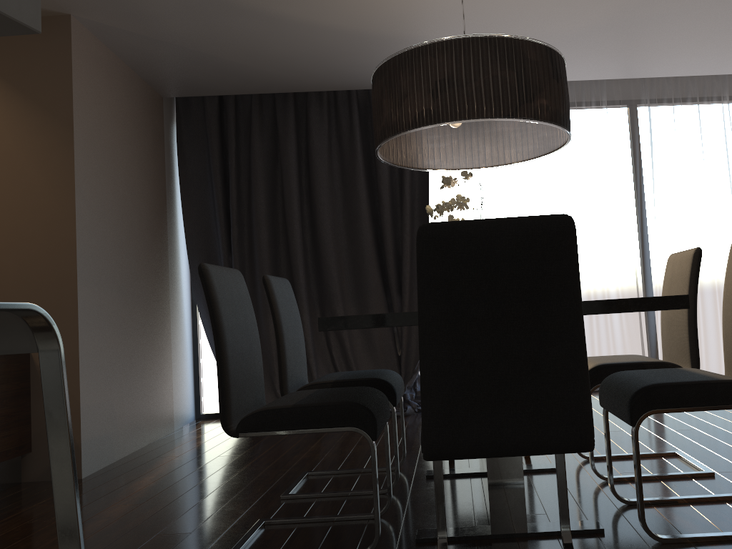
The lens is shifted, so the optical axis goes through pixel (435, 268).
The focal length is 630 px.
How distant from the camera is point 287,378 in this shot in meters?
2.73

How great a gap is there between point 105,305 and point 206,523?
1785 mm

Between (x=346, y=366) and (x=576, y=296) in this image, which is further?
(x=346, y=366)

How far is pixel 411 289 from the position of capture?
511cm

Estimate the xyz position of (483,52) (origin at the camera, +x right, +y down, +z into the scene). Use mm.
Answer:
(171, -759, 2211)

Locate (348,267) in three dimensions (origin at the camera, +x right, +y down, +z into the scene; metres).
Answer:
(-0.70, 0.00, 5.08)

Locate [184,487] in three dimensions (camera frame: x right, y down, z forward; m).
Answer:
(-1.19, 1.04, 2.98)

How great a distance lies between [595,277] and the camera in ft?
17.6

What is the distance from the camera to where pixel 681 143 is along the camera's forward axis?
5482 millimetres

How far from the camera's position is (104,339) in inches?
142

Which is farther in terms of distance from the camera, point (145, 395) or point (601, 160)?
point (601, 160)

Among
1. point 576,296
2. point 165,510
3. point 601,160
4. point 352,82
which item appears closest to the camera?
point 576,296

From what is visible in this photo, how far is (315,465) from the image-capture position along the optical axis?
10.7ft

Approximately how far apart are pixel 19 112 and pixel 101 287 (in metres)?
1.03

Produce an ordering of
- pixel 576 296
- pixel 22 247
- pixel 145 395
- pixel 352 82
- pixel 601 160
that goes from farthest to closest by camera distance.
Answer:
pixel 601 160 → pixel 352 82 → pixel 145 395 → pixel 22 247 → pixel 576 296

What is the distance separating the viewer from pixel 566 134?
8.12ft

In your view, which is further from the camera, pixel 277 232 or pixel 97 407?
pixel 277 232

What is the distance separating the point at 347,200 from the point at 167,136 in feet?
4.73

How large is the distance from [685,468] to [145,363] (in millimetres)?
3336

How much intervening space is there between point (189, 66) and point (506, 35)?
283 cm

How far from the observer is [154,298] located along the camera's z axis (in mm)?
4388

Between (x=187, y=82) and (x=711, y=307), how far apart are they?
14.9ft

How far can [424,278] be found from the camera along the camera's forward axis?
1.48 m
